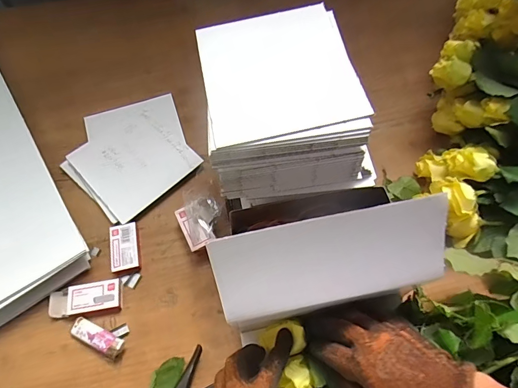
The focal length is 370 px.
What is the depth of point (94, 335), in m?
0.466
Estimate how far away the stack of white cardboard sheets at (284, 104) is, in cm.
43.3
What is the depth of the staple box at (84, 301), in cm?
49.7
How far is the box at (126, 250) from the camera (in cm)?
52.9
